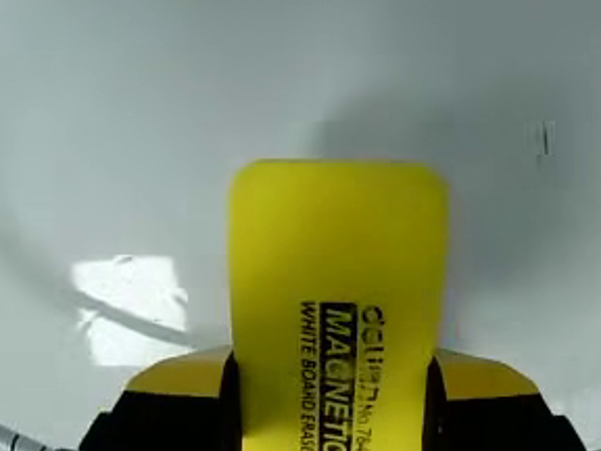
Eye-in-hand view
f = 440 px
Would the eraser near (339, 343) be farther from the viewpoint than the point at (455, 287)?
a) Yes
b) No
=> b
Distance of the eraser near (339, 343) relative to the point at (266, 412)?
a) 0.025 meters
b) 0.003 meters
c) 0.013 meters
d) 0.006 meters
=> a
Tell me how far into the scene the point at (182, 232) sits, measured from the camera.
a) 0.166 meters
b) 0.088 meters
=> a
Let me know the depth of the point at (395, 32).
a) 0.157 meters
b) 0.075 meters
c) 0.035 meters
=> a
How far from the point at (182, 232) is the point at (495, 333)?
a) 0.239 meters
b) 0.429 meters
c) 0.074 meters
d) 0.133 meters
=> d
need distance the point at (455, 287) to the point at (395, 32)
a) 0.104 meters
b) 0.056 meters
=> a
